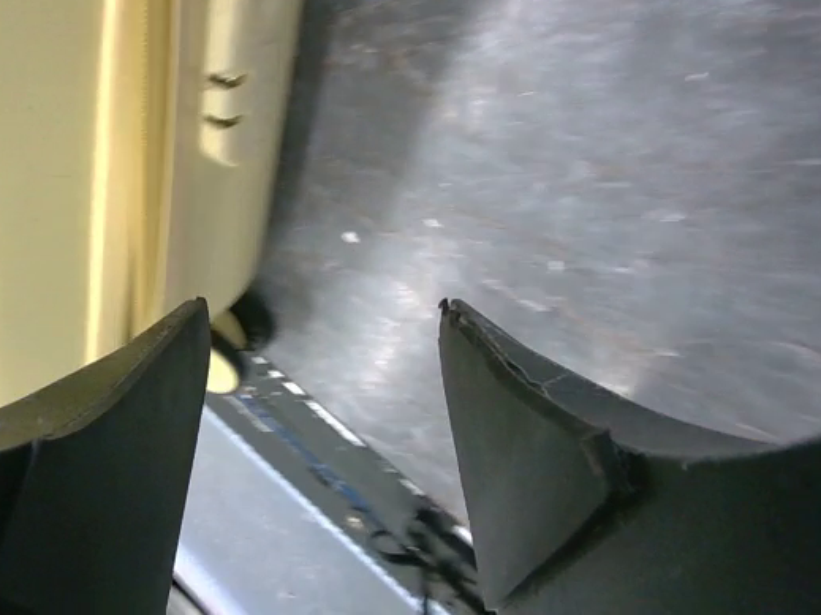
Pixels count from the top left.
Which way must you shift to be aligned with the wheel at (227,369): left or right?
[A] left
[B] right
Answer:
A
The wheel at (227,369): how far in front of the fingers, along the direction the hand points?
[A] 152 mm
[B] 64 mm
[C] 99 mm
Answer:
C
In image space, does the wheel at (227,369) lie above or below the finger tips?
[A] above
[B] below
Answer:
B
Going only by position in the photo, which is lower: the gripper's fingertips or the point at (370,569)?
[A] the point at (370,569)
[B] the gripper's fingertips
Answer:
A
